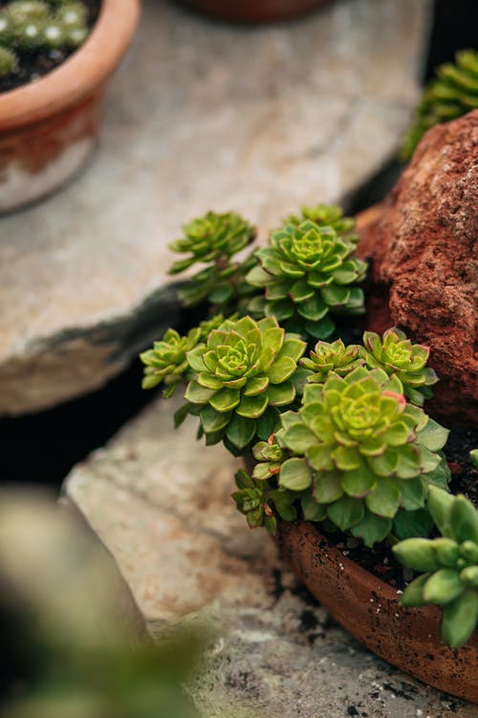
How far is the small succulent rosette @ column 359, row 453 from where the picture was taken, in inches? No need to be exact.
About 18 in.
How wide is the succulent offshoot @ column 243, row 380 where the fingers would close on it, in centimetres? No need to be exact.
About 5 cm.
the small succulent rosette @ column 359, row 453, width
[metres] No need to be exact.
About 0.06 m.
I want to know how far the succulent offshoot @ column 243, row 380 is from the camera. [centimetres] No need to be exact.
About 47 cm.
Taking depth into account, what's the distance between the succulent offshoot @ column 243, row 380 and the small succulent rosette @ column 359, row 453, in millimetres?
About 55 mm.
